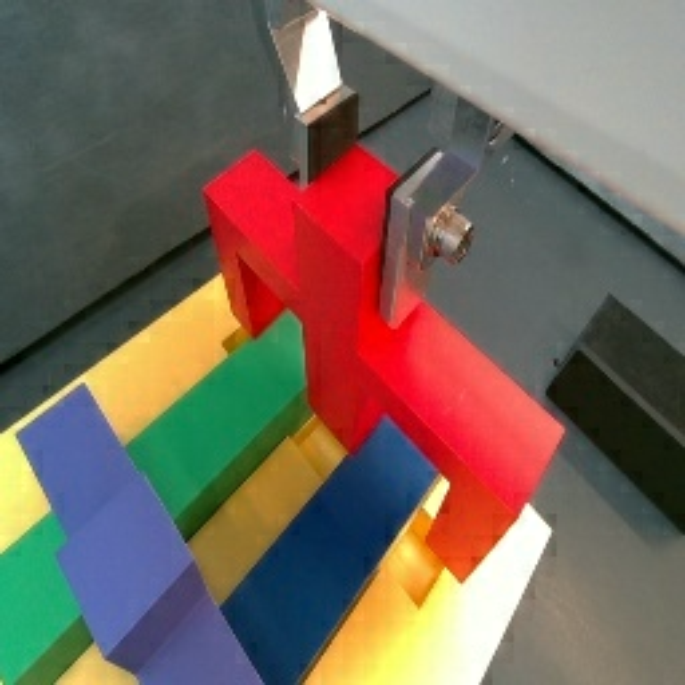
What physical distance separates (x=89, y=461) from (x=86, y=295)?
0.571 feet

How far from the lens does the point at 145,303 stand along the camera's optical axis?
1.079ft

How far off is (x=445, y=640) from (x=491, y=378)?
11.3 cm

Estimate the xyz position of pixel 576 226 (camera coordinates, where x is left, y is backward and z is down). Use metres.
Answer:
(-0.264, -0.454, -0.098)

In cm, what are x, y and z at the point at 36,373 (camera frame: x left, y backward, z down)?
(20.9, -29.0, 1.5)

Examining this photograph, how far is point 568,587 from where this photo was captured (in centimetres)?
27.3

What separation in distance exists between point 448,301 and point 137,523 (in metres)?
0.30

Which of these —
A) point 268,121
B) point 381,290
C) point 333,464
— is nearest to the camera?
point 381,290

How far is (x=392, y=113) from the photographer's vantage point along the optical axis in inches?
19.68

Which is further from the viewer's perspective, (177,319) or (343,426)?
(177,319)

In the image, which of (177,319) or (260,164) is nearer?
(260,164)

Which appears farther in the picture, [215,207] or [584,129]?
[215,207]

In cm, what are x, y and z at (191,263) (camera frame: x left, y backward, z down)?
(12.1, -35.4, -5.2)

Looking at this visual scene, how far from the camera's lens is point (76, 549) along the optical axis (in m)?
0.13

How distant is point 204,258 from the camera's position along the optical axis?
0.36 meters

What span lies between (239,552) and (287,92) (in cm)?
15.8

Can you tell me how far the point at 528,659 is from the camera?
0.819 ft

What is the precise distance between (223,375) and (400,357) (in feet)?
0.35

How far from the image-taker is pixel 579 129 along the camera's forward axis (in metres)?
0.06

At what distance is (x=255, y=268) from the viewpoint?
0.596 ft

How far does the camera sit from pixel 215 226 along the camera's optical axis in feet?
0.64

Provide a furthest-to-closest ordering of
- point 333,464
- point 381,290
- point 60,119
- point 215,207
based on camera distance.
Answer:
1. point 60,119
2. point 333,464
3. point 215,207
4. point 381,290

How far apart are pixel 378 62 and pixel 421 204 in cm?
42.2
